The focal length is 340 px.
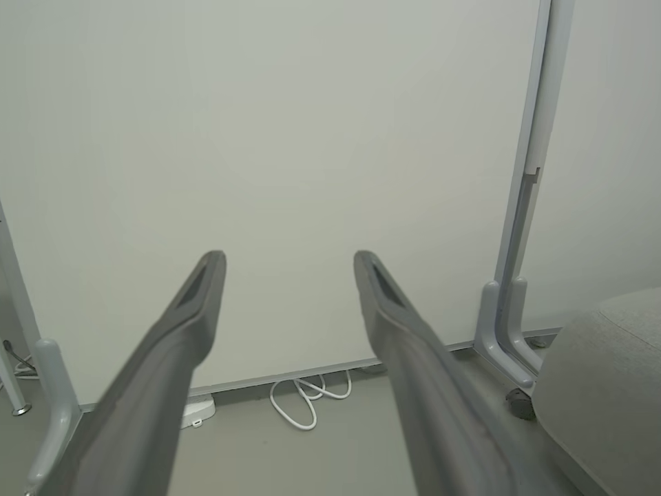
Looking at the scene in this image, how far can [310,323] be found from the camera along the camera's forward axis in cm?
72.4

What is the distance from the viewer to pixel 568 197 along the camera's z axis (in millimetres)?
799

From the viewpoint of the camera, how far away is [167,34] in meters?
0.47

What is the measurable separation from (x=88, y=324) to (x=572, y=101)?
1.07 m

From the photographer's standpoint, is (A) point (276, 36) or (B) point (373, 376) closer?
(A) point (276, 36)

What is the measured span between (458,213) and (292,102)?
415 mm

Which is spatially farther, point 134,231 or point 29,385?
point 29,385

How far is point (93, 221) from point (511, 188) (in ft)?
2.71

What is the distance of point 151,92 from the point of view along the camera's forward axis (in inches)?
19.38

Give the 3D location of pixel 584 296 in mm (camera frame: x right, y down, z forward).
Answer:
(670, 128, 933)

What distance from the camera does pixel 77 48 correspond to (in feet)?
1.46

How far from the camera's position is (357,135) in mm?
610

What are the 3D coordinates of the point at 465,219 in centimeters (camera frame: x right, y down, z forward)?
(28.8, -6.2, 74.1)

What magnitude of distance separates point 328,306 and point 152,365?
66.4 centimetres

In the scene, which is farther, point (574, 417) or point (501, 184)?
point (501, 184)

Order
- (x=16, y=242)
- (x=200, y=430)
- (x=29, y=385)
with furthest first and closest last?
1. (x=29, y=385)
2. (x=200, y=430)
3. (x=16, y=242)

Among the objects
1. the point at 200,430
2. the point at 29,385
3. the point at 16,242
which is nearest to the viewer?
the point at 16,242

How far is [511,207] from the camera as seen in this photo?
0.76m

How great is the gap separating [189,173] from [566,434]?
2.433ft

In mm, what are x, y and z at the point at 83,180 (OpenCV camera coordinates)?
(-406, -112, 506)

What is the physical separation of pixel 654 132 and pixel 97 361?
1.32 meters

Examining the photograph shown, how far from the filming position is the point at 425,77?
0.61 m

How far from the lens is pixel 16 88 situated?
437 mm
